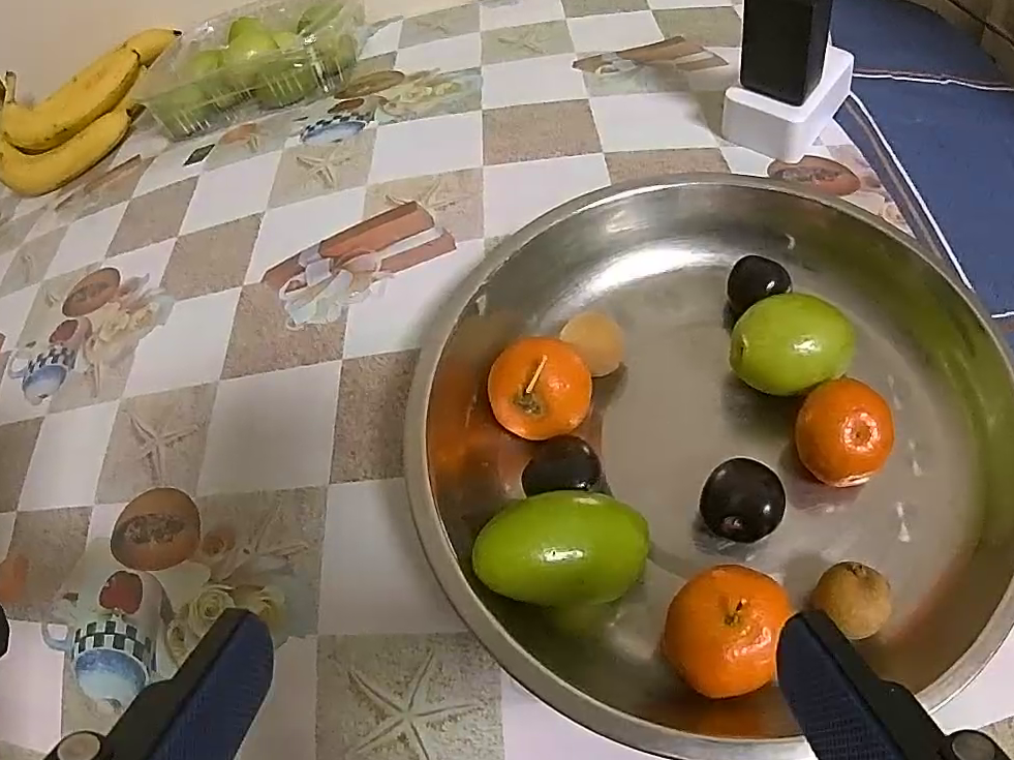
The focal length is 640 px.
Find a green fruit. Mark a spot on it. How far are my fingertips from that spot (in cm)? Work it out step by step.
Where the fingertips would meet: pixel (525, 612), depth ~ 12.9 cm
Green fruit: pixel (554, 546), depth ~ 18.2 cm
Ahead = object depth - fingertip depth = 18.2 - 12.9 = 5.3 cm
Right of the fingertips ~ 0.9 cm
Down from the fingertips ~ -0.5 cm
Straight-line distance = sqrt(ahead**2 + right**2 + down**2) = sqrt(5.3**2 + 0.9**2 + (-0.5)**2) = 5.4 cm
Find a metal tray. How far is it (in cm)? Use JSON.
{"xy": [950, 518], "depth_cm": 19.5}
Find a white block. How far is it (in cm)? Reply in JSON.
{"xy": [767, 125], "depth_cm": 29.1}
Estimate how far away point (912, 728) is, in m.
0.068
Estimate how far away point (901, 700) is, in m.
0.074
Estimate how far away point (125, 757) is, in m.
0.063
